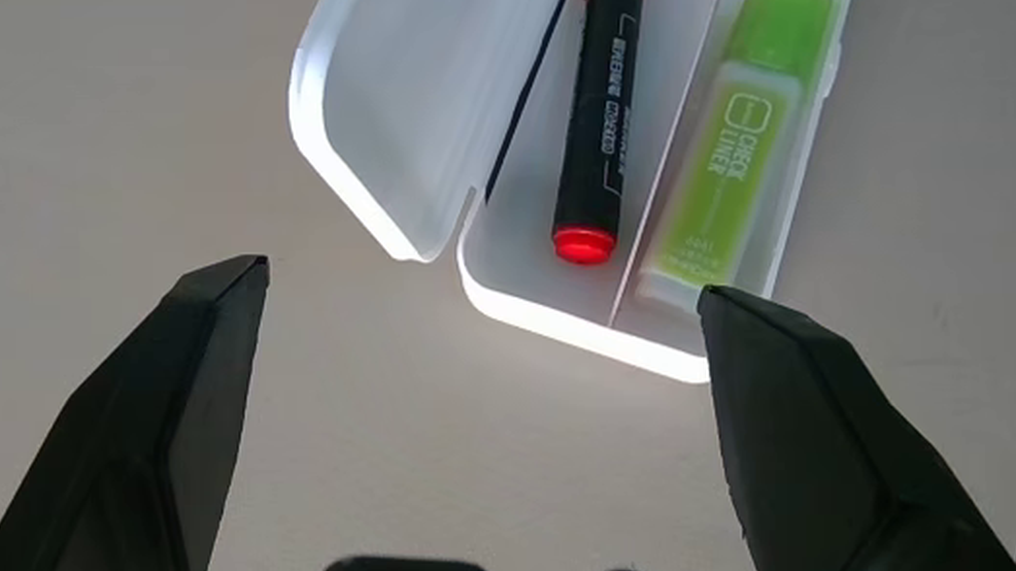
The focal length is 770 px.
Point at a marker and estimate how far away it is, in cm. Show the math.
Location: (601, 92)
Endpoints: (576, 84), (632, 90)
Apparent size = sqrt((632 - 576)^2 + (90 - 84)^2) = 56 px
True size: about 1.7 cm
Distance = focal length * true size / apparent size = 770 * 1.7 / 56 = 23.4 cm
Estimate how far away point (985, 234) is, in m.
0.209
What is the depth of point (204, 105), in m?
0.272
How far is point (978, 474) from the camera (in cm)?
18.8
